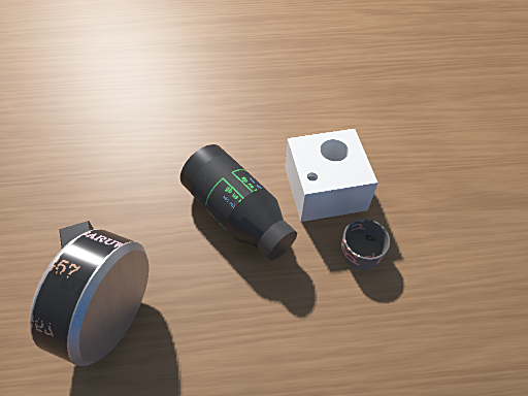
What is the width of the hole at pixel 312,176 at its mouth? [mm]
9
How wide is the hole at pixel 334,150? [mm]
24
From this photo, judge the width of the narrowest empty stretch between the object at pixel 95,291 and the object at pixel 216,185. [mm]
62
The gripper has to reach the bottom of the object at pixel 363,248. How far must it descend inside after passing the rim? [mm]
19
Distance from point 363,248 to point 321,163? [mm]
78
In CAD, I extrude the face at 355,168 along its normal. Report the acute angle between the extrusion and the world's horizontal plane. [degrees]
90
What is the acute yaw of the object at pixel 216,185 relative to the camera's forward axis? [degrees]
43
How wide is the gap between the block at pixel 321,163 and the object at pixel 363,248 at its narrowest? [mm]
19
